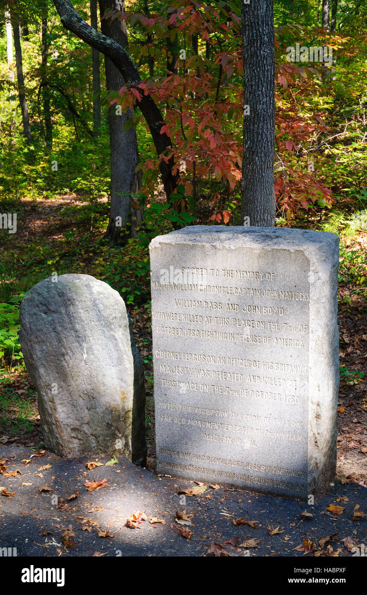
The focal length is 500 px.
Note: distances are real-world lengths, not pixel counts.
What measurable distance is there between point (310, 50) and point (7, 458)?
9203 millimetres

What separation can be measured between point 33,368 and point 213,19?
530cm

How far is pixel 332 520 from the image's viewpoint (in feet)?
11.6

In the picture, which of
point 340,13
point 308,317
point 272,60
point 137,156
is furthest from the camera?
point 340,13

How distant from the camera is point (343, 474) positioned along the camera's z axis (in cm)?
430

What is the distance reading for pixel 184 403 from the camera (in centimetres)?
411

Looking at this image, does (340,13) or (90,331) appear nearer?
(90,331)

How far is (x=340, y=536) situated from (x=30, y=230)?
12.6 meters

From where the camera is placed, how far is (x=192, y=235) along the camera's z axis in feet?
13.1

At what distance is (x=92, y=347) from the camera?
160 inches

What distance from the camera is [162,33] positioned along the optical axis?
6.21 m

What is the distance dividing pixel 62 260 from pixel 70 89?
11.3 meters

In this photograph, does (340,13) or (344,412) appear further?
(340,13)

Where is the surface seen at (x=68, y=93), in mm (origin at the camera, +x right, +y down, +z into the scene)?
(-4515, -8044, 19859)

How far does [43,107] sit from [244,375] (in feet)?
71.3

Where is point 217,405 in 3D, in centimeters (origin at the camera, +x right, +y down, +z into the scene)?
(27, 85, 397)

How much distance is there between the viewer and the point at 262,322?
12.2ft

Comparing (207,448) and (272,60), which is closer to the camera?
(207,448)

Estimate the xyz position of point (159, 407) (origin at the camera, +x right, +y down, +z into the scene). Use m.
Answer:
(-0.20, 0.92, 4.20)

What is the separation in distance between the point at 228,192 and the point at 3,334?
165 inches

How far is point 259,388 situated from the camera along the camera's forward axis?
12.4ft

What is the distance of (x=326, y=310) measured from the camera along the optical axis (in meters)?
3.66

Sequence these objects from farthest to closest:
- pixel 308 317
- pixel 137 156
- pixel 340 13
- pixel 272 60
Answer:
pixel 340 13
pixel 137 156
pixel 272 60
pixel 308 317
